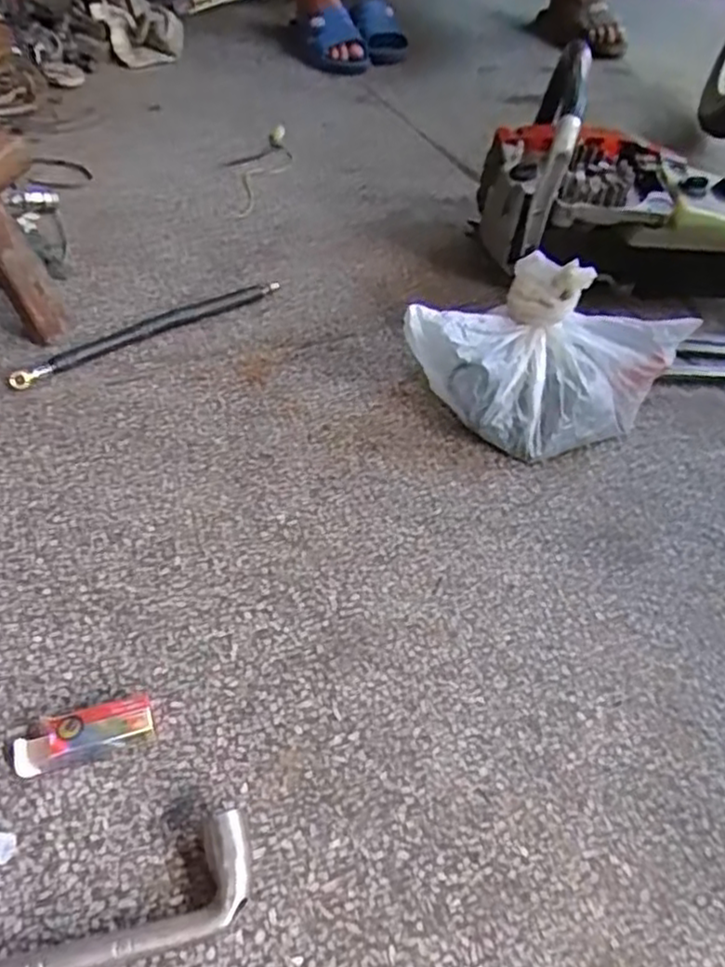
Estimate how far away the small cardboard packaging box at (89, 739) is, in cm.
45.9
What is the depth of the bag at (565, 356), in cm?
68.4
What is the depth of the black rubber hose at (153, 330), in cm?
75.8
